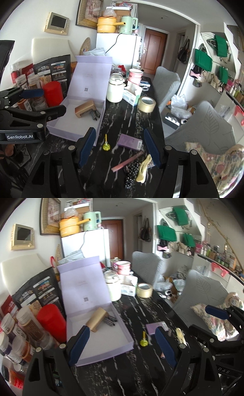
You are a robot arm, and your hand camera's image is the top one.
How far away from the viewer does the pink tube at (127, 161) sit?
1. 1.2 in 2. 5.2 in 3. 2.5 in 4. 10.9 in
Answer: 4. 10.9 in
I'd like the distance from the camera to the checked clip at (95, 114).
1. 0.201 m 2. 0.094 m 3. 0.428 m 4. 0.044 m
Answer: 3. 0.428 m
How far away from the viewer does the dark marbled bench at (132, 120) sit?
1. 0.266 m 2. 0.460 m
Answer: 2. 0.460 m
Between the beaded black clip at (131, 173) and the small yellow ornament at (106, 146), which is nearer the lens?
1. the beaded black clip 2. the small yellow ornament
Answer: 1. the beaded black clip
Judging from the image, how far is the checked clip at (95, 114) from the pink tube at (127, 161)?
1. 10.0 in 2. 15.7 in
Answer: 1. 10.0 in
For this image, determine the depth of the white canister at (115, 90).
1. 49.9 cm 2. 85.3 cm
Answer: 1. 49.9 cm
